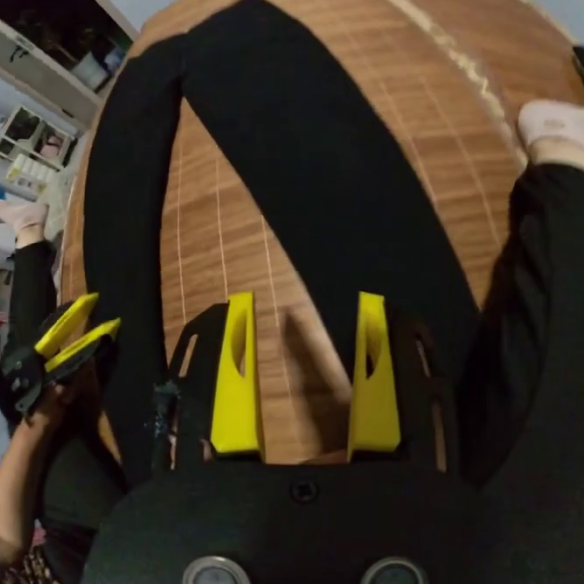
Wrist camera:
Which one is more in the foreground, point (429,223) or point (296,127)?
A: point (429,223)
B: point (296,127)
A
Taking depth into account, what's the distance between point (296,127) and point (436,179)?
A: 8.5 inches
B: 4.3 inches
C: 17.0 inches
A
What distance separates point (476,131) from point (348,386)?
A: 8.4 inches
B: 16.5 inches
C: 4.2 inches
B
Give me the depth of point (436,179).
A: 19.5 inches
B: 10.7 inches
B
